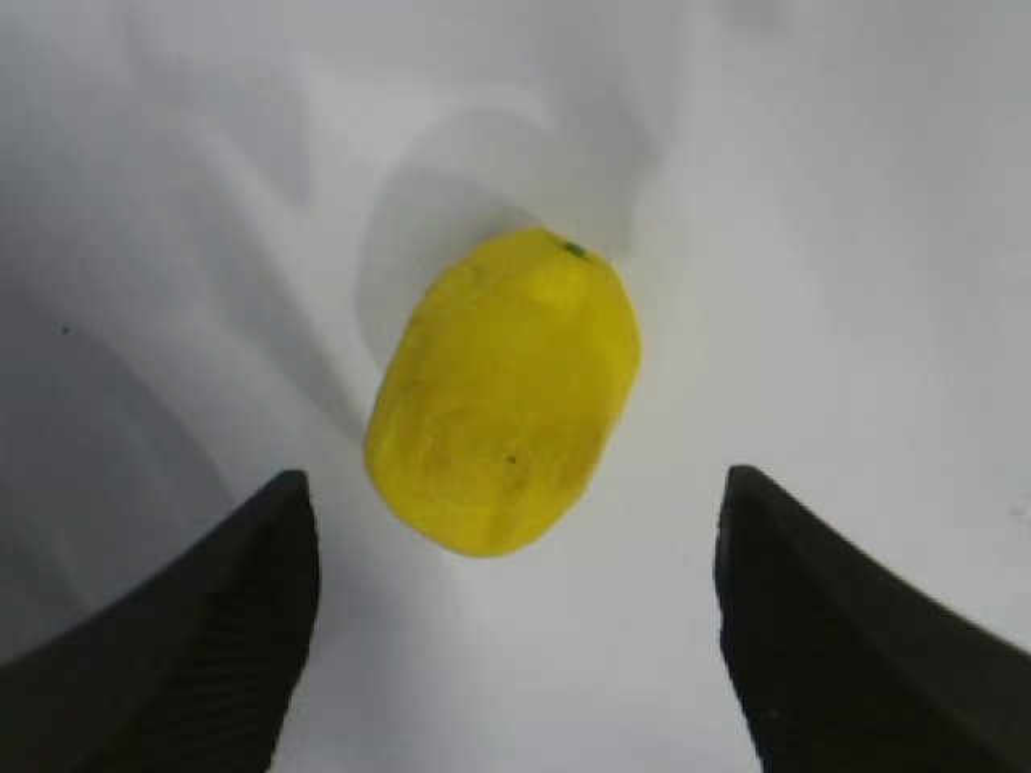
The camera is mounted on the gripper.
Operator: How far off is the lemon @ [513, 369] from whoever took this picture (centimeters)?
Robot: 14 centimeters.
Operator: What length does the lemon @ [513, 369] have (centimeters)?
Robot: 6 centimeters.
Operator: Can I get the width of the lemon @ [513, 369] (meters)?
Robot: 0.04 meters.
